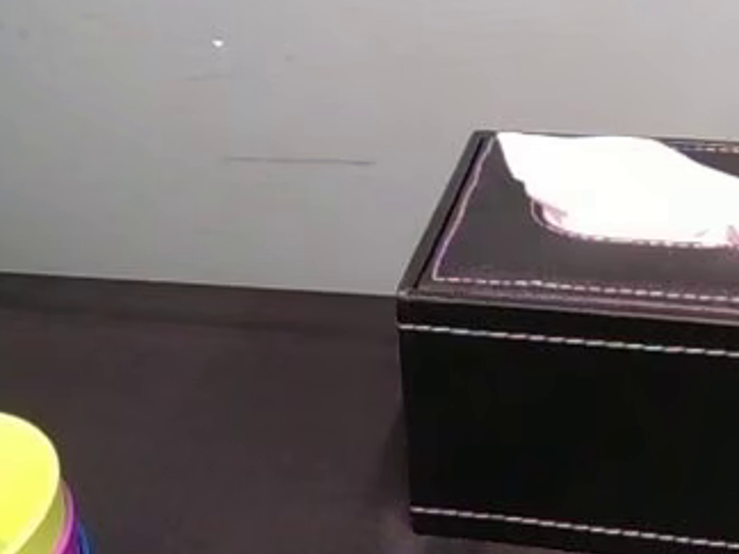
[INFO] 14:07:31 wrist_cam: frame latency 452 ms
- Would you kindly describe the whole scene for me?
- A black box with pale stitching sits on a dark surface at the right, with white tissue coming out of its top. At the lower left, the edge of a yellow-green cup-like object is visible, with purple and blue edges below it. Behind them is a plain grey wall with a few faint marks.
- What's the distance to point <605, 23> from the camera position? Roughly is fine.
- 59 centimeters
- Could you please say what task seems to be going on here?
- It isn't clear from this single view, as nothing is being handled.
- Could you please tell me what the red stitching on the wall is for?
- The wall has no red stitching.
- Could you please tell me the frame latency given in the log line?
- 452 ms
